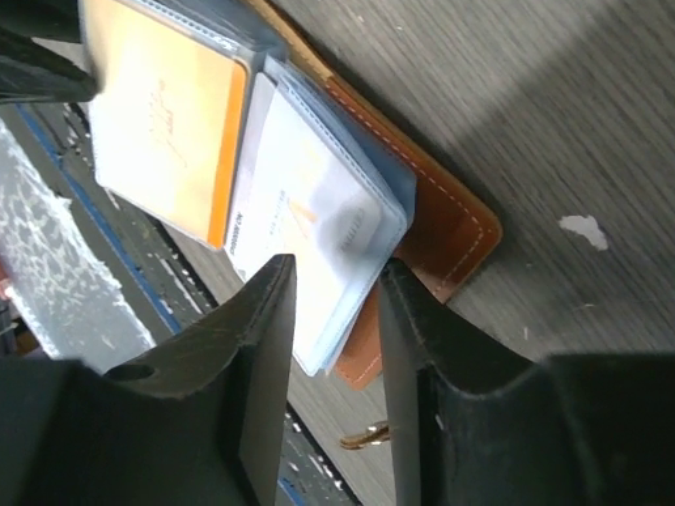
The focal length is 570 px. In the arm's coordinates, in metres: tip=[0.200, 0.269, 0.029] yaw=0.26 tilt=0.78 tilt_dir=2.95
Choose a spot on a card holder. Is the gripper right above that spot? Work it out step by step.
Card holder: at (454, 234)
Where the gripper would land: (342, 261)
Gap right in the picture ≈ 0.027 m
Gap up in the picture ≈ 0.015 m
Picture right, in the arm's axes = (cos(yaw), sin(yaw)) = (cos(0.26), sin(0.26)) = (0.966, 0.257)
Picture up, in the arm's axes = (-sin(yaw), cos(yaw)) = (-0.257, 0.966)
Move = gap right · picture right + gap up · picture up = 0.027 · (0.966, 0.257) + 0.015 · (-0.257, 0.966) = (0.022, 0.021) m
Target = tip + move = (0.200, 0.269) + (0.022, 0.021) = (0.222, 0.290) m
Length of the move = √(0.022² + 0.021²) = 0.030 m
Lined up (within 0.02 m)? 0.030 ≥ 0.02, so no
